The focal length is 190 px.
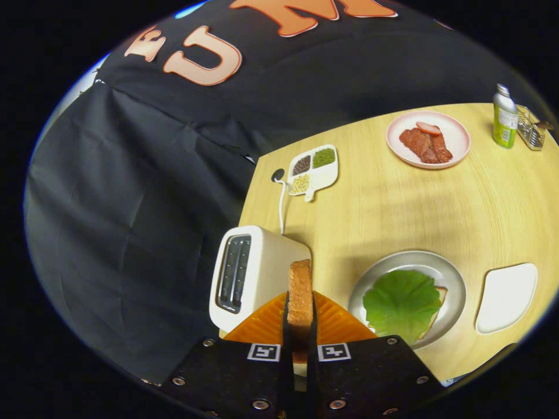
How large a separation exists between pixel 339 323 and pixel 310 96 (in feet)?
2.334

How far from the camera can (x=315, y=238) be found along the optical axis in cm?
42.3

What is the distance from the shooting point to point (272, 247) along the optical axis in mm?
301

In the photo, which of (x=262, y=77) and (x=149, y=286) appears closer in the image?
(x=262, y=77)

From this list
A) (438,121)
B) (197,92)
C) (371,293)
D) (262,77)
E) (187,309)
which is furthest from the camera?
(187,309)

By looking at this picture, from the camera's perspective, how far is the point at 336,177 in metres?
0.464

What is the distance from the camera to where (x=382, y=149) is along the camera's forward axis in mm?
407

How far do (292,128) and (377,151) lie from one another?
1.581ft

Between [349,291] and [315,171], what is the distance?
354mm

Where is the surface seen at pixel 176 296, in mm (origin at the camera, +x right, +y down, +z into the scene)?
(-514, 468, 737)

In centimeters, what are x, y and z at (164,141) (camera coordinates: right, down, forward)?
(-58.2, -39.0, 76.9)

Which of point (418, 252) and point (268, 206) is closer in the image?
point (418, 252)

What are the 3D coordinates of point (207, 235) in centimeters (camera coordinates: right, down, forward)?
(-39.2, 15.9, 97.6)

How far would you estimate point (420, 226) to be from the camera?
27.6 centimetres

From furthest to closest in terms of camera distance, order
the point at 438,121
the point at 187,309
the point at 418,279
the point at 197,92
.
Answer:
the point at 187,309, the point at 197,92, the point at 438,121, the point at 418,279

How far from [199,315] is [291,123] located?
113.8 cm

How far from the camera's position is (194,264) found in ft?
2.845

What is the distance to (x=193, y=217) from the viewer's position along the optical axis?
94.0cm

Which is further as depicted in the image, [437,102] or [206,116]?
[206,116]

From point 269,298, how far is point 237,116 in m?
0.847

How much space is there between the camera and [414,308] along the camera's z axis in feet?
0.646

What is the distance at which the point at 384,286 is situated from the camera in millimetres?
255

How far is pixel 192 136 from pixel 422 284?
1.059 m
